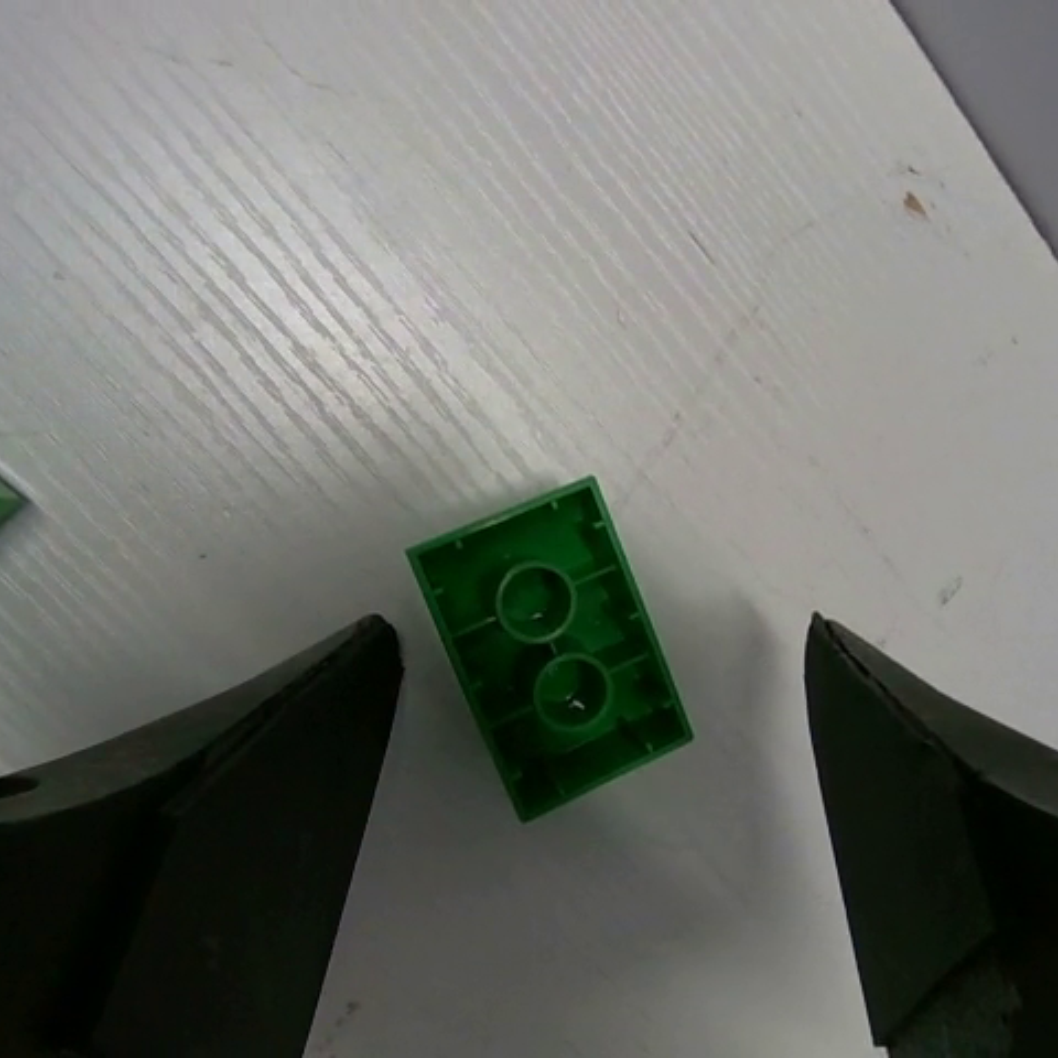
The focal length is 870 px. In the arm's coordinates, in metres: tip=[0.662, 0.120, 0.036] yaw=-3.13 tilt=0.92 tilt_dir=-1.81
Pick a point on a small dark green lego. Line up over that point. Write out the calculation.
Small dark green lego: at (530, 589)
Spot straight below the gripper: (598, 637)
Gap right in the image ≈ -0.013 m
Gap up in the image ≈ 0.008 m
Image right, in the arm's axes = (cos(yaw), sin(yaw)) = (cos(-3.13), sin(-3.13)) = (-1.000, -0.012)
Image up, in the arm's axes = (-sin(yaw), cos(yaw)) = (0.012, -1.000)
Move = gap right × image right + gap up × image up = -0.013 × (-1.000, -0.012) + 0.008 × (0.012, -1.000) = (0.013, -0.008) m
Target = tip + move = (0.662, 0.120) + (0.013, -0.008) = (0.675, 0.112) m
Distance to move = √(0.013² + (-0.008)²) = 0.015 m
Lined up already (within 0.02 m)? 0.015 < 0.02, so yes
